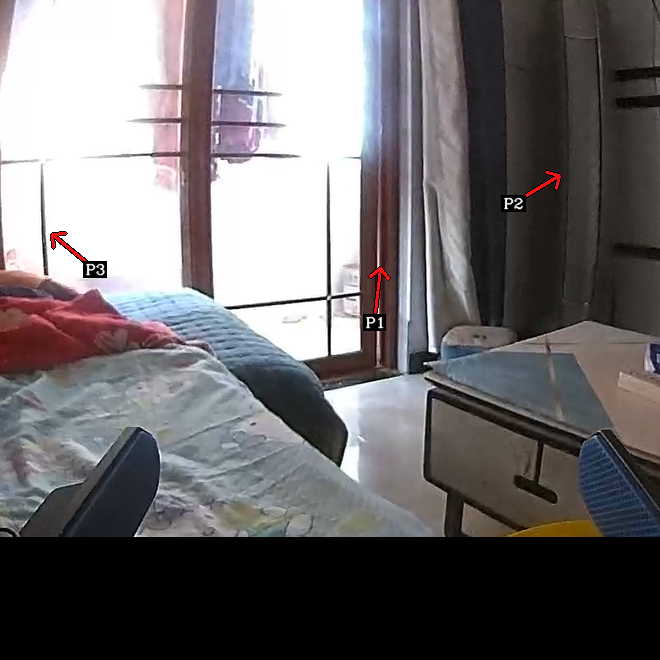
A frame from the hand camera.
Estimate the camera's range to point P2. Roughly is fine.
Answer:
About 2.2 meters.
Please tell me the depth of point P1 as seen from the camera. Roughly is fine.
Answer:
About 2.3 meters.
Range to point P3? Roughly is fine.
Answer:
About 1.7 meters.
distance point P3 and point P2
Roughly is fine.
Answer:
About 2.1 meters.
